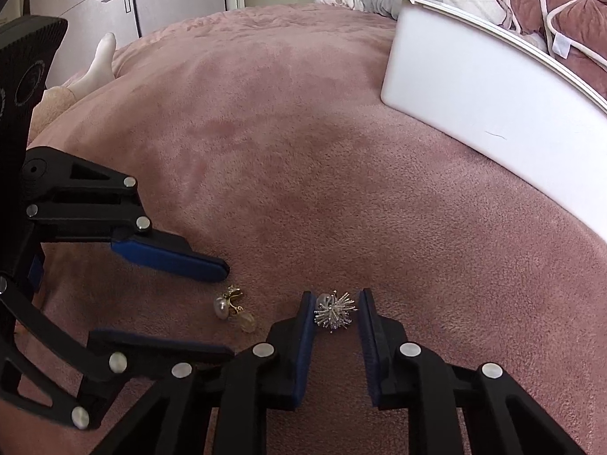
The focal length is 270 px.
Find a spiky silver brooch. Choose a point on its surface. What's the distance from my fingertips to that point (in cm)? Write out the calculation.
Where the fingertips would meet: pixel (341, 304), depth: about 12.9 cm
Spiky silver brooch: pixel (333, 311), depth: about 11.1 cm
Ahead = object depth - fingertip depth = 11.1 - 12.9 = -1.8 cm
Right of the fingertips: about -0.4 cm
Down from the fingertips: about -0.2 cm
Distance = sqrt(ahead^2 + right^2 + down^2) = sqrt((-1.8)^2 + (-0.4)^2 + (-0.2)^2) = 1.9 cm
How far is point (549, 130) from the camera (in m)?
0.140
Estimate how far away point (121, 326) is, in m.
0.094
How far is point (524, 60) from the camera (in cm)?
11.7
